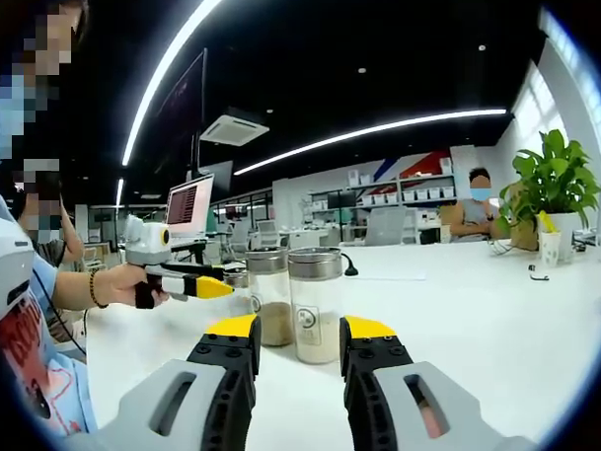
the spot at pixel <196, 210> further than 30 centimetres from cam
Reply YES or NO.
YES

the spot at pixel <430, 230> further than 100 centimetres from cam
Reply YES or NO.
YES

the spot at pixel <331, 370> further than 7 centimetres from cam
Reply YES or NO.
YES

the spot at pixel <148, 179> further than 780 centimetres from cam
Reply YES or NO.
NO

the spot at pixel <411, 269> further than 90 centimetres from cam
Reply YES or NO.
NO

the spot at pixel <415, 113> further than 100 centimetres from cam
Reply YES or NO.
YES

